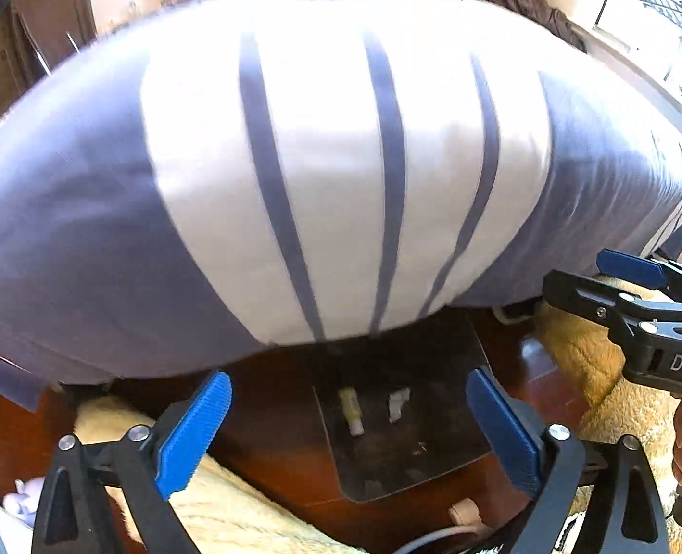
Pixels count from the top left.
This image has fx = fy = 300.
> Is the gap between the camera and pixel x=429, y=216 smaller than 200 mm? Write 1 for yes and 0 for no.
1
> Which sits in front relative to the camera, the small yellow bottle or pixel x=284, y=527?
pixel x=284, y=527
> Estimate the true distance between pixel x=594, y=330 and pixel x=152, y=256. (in millimetres) Digits only.
501
